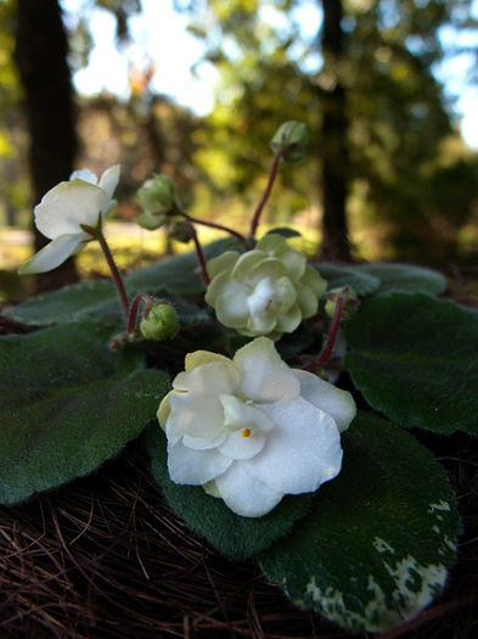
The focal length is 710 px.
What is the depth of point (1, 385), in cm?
17.8
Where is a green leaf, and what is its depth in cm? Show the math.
Location: (371, 534)
Opposite edges: (327, 617), (417, 444)
Apparent size = √((417 - 327)² + (617 - 444)²) = 195 px
Real size ≈ 4.0 cm
Distance = focal length × real size / apparent size = 710 × 4.0 / 195 = 14.6 cm
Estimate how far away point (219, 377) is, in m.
0.145
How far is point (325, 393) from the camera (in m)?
0.149
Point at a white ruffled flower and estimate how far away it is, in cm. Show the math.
Location: (253, 427)
Opposite edges: (158, 415), (338, 437)
Apparent size = √((338 - 158)² + (437 - 415)²) = 181 px
Real size ≈ 3.7 cm
Distance = focal length × real size / apparent size = 710 × 3.7 / 181 = 14.5 cm
